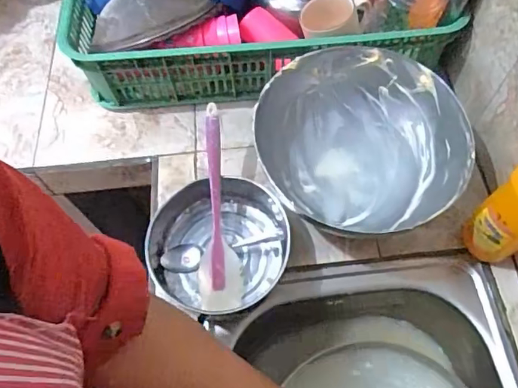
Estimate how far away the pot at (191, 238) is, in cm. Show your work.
Opposite edges: (145, 247), (290, 247)
Physical span ≈ 20.1 cm
Span in pixels = 290 − 145 = 145 px
Focal length ≈ 460 px
Distance = focal length × physical span ÷ span in pixels = 460 × 20.1 ÷ 145 = 63.8 cm
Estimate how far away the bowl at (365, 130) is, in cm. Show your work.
Opposite edges: (254, 140), (474, 140)
Physical span ≈ 31.4 cm
Span in pixels = 474 − 254 = 220 px
Distance = focal length × physical span ÷ span in pixels = 460 × 31.4 ÷ 220 = 65.7 cm
